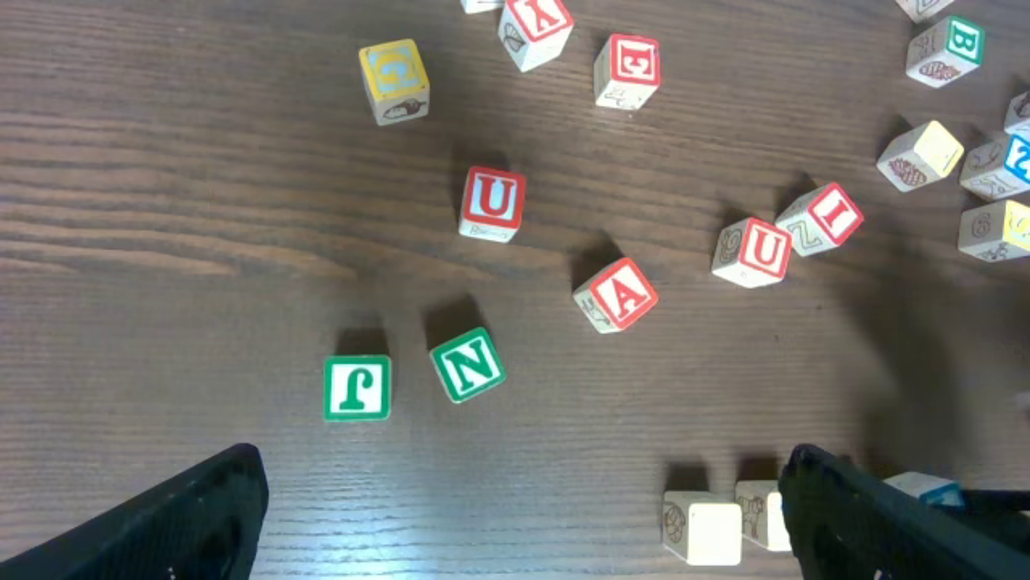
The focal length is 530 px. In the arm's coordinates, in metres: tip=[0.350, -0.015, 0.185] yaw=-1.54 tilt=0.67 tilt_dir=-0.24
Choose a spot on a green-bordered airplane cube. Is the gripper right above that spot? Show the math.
Green-bordered airplane cube: at (467, 361)
Spot straight below the gripper: (440, 415)
Offset right in the picture ≈ 0.010 m
Offset up in the picture ≈ 0.028 m
Picture right, in the arm's axes = (cos(yaw), sin(yaw)) = (cos(-1.54), sin(-1.54)) = (0.031, -1.000)
Picture up, in the arm's axes = (-sin(yaw), cos(yaw)) = (1.000, 0.031)
Move = offset right · picture right + offset up · picture up = 0.010 · (0.031, -1.000) + 0.028 · (1.000, 0.031) = (0.028, -0.009) m
New position = tip + move = (0.350, -0.015) + (0.028, -0.009) = (0.378, -0.024) m
Length of the move = √(0.028² + (-0.009)²) = 0.029 m
Lined up (within 0.02 m)? 0.029 ≥ 0.02, so no
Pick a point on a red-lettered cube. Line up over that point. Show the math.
Red-lettered cube: at (617, 297)
Spot straight below the gripper: (440, 415)
Offset right in the picture ≈ 0.089 m
Offset up in the picture ≈ 0.063 m
Picture right, in the arm's axes = (cos(yaw), sin(yaw)) = (cos(-1.54), sin(-1.54)) = (0.031, -1.000)
Picture up, in the arm's axes = (-sin(yaw), cos(yaw)) = (1.000, 0.031)
Move = offset right · picture right + offset up · picture up = 0.089 · (0.031, -1.000) + 0.063 · (1.000, 0.031) = (0.066, -0.087) m
New position = tip + move = (0.350, -0.015) + (0.066, -0.087) = (0.416, -0.102) m
Length of the move = √(0.066² + (-0.087)²) = 0.109 m
Lined up before moving (within 0.02 m)? 0.109 ≥ 0.02, so no
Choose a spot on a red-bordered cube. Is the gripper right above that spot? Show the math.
Red-bordered cube: at (494, 187)
Spot straight below the gripper: (440, 415)
Offset right in the picture ≈ 0.022 m
Offset up in the picture ≈ 0.118 m
Picture right, in the arm's axes = (cos(yaw), sin(yaw)) = (cos(-1.54), sin(-1.54)) = (0.031, -1.000)
Picture up, in the arm's axes = (-sin(yaw), cos(yaw)) = (1.000, 0.031)
Move = offset right · picture right + offset up · picture up = 0.022 · (0.031, -1.000) + 0.118 · (1.000, 0.031) = (0.119, -0.018) m
New position = tip + move = (0.350, -0.015) + (0.119, -0.018) = (0.469, -0.033) m
Length of the move = √(0.119² + (-0.018)²) = 0.120 m
Lined up (within 0.02 m)? 0.120 ≥ 0.02, so no
